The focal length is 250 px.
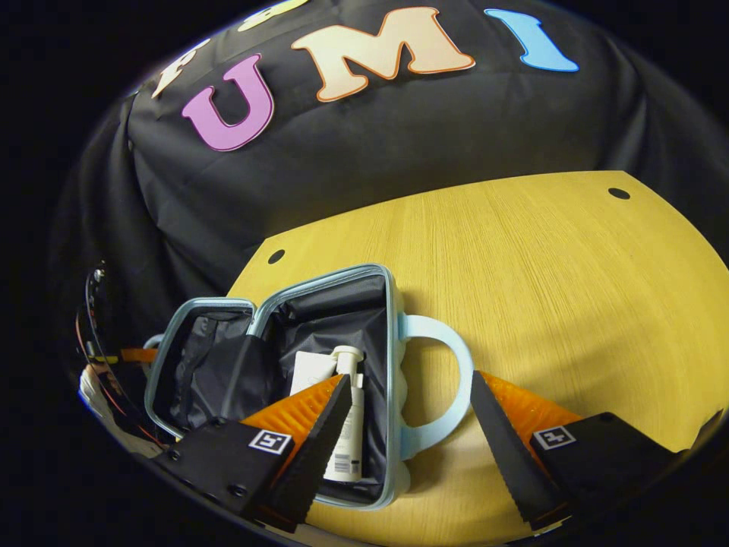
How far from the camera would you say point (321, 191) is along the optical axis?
615 mm

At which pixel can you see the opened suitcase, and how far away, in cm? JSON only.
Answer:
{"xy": [319, 284], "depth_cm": 34.4}

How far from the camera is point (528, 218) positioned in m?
0.355

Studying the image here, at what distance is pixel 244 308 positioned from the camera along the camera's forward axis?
14.98 inches

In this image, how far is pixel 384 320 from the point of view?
0.309m

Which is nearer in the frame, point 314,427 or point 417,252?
point 314,427

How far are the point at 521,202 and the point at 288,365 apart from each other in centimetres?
53.7

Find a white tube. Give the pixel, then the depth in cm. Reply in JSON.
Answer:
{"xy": [311, 373], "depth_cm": 27.3}

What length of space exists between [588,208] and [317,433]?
0.544 metres

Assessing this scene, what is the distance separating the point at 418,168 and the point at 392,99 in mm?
209

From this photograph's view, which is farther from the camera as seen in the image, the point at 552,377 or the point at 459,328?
the point at 459,328

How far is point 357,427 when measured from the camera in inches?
7.84

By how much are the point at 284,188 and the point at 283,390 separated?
0.563 metres

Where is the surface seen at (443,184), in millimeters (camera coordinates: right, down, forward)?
(186, -255, 544)

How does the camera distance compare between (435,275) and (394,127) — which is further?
(394,127)

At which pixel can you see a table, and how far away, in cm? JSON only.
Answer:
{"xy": [569, 304], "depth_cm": 21.5}

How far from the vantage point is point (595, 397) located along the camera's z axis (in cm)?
12.4

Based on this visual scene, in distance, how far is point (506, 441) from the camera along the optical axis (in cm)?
6.3

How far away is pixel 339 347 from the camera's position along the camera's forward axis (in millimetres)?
272

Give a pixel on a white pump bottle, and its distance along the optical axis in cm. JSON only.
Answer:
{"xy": [350, 428], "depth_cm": 19.6}

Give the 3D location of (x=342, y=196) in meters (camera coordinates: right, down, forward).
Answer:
(-0.064, -0.231, 0.618)
